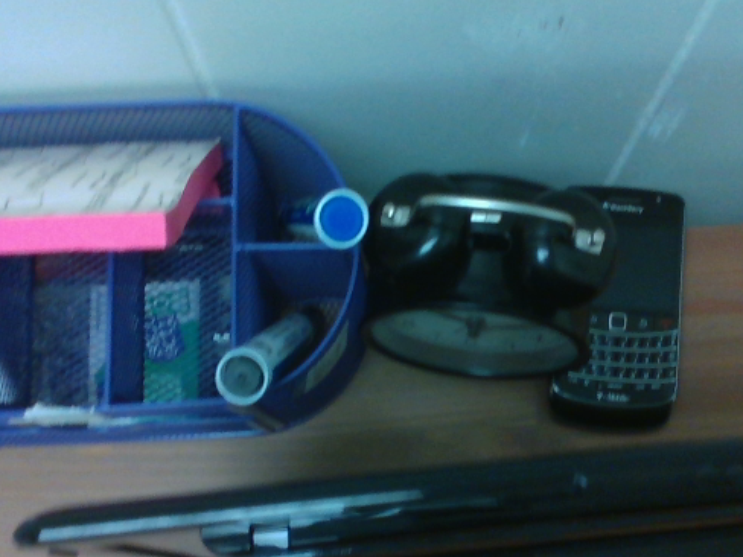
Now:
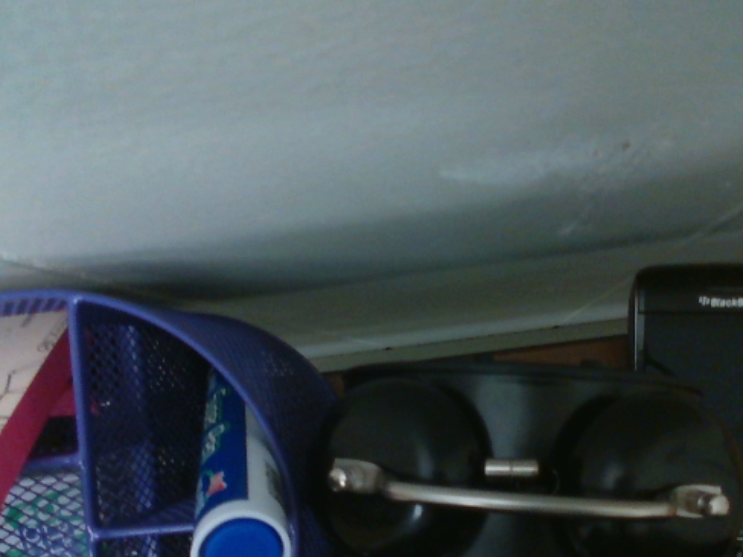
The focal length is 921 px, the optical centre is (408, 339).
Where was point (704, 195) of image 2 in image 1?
[607, 114]
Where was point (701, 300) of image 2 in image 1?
[604, 207]
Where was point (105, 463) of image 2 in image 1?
[238, 212]
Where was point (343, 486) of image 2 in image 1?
[390, 217]
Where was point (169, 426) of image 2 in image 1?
[258, 230]
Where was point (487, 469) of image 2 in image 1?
[474, 217]
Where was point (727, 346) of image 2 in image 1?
[619, 237]
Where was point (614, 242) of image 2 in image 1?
[550, 178]
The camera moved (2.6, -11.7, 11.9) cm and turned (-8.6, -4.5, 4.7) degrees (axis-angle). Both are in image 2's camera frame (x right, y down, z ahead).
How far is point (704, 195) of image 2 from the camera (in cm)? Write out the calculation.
Match in image 1: (607, 114)
Lens distortion: small
Without the rotation = (607, 114) rotated by (8.6, 4.5, -4.7) degrees = (670, -66)
Shift in y = -66 - 195 = -261 px
Pixels from centre = -66 - 339 = -405 px
Depth = (focal length * move down - pixels from centre * move ahead) / shift = (921 * (-11.7) - (-405) * 11.9) / (-261) = (-10775.7 - (-4819.5)) / (-261) = -5956.2 / (-261) = 22.8 cm
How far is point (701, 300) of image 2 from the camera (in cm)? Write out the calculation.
Match in image 1: (604, 207)
Lens distortion: small
Without the rotation = (604, 207) rotated by (8.6, 4.5, -4.7) degrees = (671, 38)
Shift in y = 38 - 300 = -262 px
Pixels from centre = 38 - 339 = -301 px
Depth = (focal length * move down - pixels from centre * move ahead) / shift = (921 * (-11.7) - (-301) * 11.9) / (-262) = (-10775.7 - (-3581.9)) / (-262) = -7193.8 / (-262) = 27.5 cm
